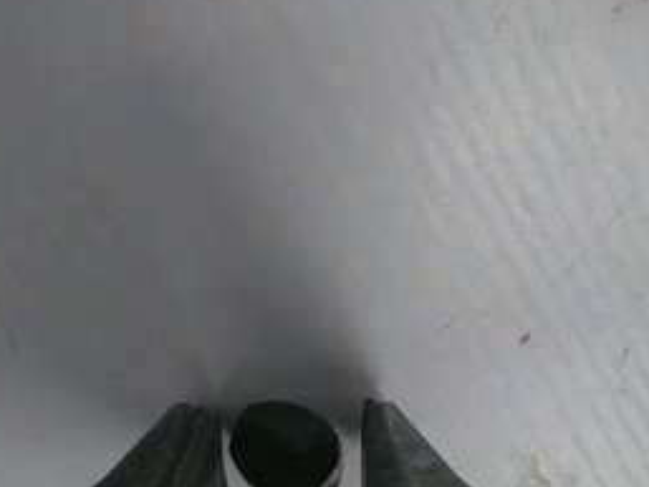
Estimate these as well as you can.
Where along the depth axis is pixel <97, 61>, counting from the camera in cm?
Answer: 12.3 cm
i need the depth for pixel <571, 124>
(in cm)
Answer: 13.1 cm
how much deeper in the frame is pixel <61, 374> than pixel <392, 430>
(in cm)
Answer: 2.1 cm
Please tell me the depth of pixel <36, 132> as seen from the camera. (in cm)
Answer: 12.7 cm
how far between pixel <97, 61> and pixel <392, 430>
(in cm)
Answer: 5.9 cm
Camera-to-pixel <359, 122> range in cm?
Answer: 12.9 cm
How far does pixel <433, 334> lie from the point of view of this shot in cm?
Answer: 14.5 cm
